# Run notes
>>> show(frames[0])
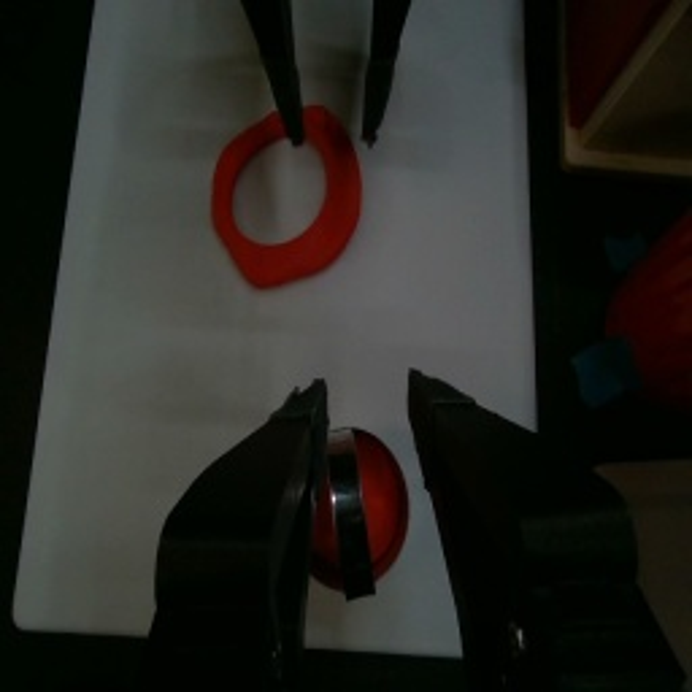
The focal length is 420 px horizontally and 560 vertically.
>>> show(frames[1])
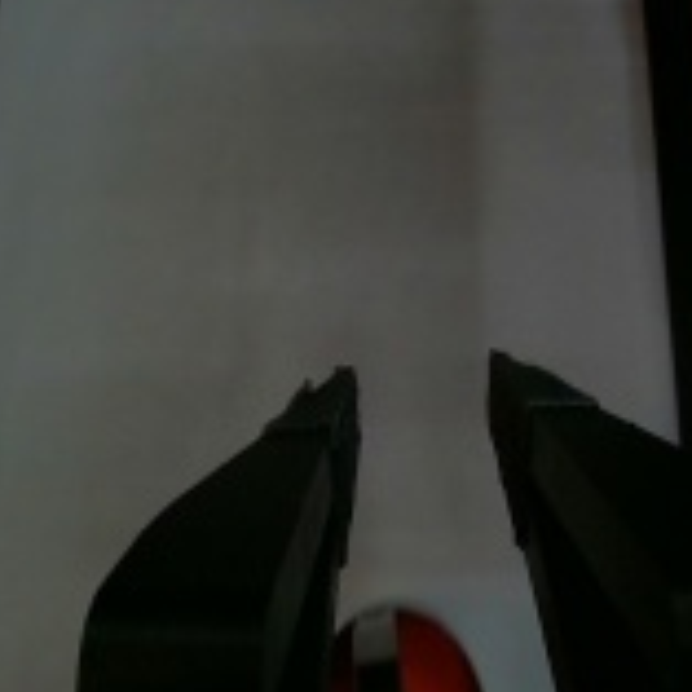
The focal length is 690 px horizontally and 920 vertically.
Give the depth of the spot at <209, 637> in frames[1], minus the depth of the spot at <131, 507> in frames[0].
-150 mm
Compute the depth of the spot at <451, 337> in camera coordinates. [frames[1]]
Approx. 259 mm
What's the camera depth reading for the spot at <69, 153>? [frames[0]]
Approx. 253 mm
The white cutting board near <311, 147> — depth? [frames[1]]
Approx. 279 mm
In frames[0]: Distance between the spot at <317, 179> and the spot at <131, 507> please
Approx. 170 mm
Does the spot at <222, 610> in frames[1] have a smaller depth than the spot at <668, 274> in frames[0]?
Yes
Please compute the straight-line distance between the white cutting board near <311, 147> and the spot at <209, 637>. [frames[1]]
Approx. 223 mm
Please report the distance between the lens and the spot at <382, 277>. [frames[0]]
Approx. 241 mm
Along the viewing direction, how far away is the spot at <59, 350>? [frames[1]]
Approx. 270 mm
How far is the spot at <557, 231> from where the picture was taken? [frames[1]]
Approx. 265 mm
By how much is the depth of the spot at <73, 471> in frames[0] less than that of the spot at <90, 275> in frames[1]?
50 mm
